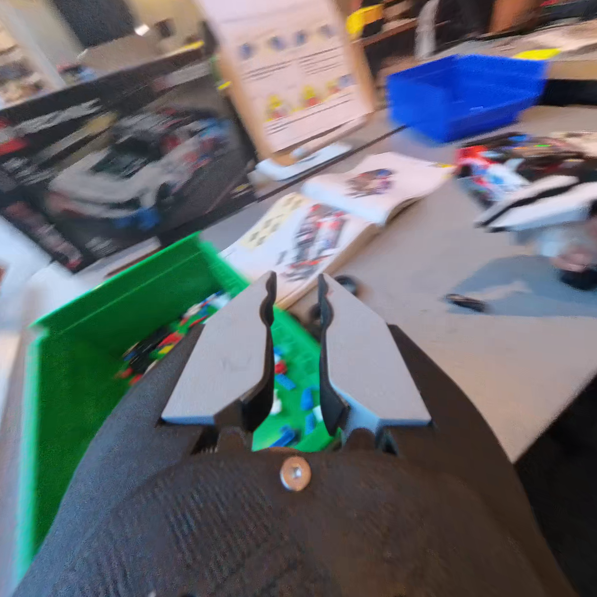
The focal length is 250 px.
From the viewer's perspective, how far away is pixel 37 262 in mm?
597

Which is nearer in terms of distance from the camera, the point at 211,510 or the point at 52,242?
the point at 211,510

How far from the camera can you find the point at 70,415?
23.4 centimetres

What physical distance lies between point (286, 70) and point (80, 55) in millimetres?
1264

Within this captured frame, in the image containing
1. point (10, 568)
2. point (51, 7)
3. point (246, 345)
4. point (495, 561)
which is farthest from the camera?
point (51, 7)

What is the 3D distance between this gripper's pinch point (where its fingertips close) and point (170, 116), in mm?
501

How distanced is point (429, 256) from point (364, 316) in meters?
0.33

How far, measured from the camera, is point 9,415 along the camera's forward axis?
331 mm

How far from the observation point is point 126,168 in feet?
1.56

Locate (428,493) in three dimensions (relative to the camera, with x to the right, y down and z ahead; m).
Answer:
(0.024, 0.037, 0.047)

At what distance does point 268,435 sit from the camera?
0.826 feet

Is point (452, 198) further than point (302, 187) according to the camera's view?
No

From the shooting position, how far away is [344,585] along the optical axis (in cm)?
3.8

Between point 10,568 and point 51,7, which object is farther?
point 51,7

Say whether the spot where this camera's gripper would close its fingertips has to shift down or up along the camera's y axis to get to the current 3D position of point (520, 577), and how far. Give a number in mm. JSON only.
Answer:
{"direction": "down", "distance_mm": 58}

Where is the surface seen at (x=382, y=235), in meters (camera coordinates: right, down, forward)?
(0.141, -0.106, 0.421)

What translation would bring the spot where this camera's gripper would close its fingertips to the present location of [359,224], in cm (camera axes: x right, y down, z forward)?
(9.6, -10.1, 24.0)

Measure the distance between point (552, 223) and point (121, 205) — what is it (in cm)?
65.7

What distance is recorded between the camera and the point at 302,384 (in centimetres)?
27.9

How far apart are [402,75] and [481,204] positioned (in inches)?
21.44

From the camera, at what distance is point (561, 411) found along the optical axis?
223 mm

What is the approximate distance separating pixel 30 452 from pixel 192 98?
55.3cm

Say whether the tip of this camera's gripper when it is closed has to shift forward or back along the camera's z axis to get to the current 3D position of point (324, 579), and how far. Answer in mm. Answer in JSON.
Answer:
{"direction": "back", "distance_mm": 114}

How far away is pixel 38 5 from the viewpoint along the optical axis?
3766mm

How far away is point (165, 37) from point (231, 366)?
621.0 cm

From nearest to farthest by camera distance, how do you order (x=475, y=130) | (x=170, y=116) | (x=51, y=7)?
(x=170, y=116)
(x=475, y=130)
(x=51, y=7)

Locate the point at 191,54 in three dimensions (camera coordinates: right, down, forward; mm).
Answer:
(-181, -412, 423)
